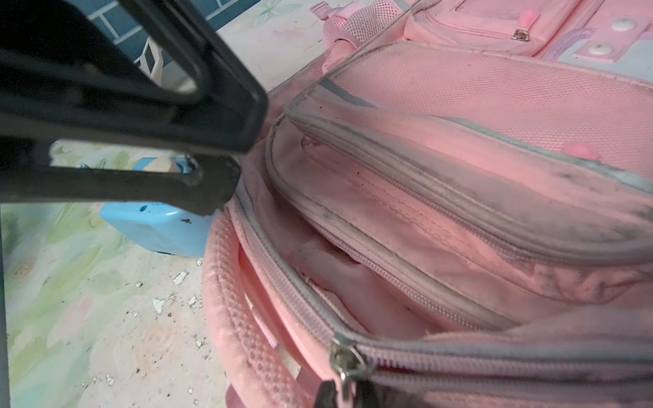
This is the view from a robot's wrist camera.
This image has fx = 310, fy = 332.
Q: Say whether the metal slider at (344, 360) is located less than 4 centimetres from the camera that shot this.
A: No.
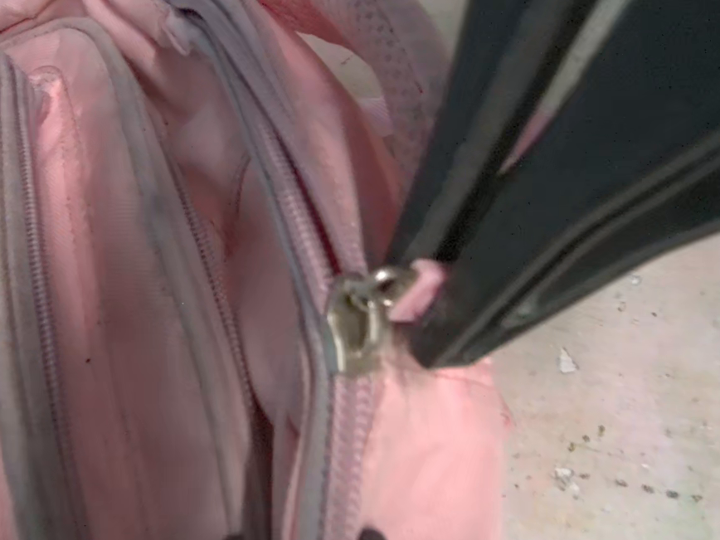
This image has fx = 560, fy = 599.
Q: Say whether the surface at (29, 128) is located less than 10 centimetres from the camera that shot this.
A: No.
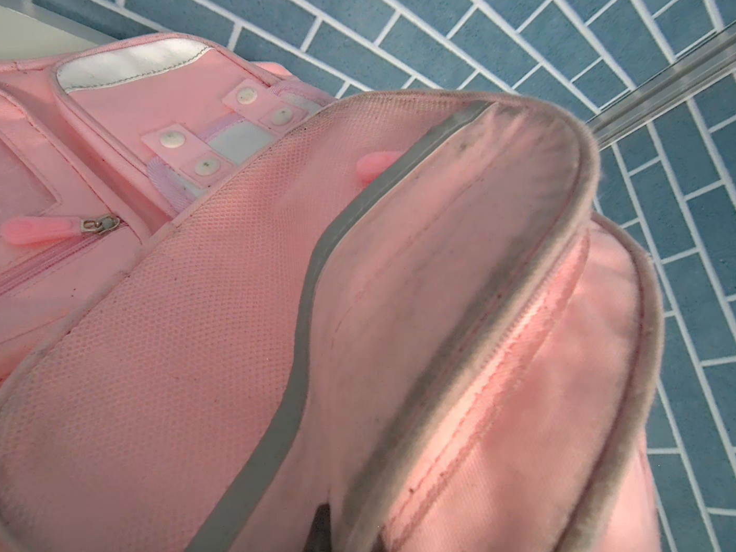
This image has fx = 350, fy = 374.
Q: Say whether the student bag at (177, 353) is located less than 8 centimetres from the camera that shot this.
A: No.
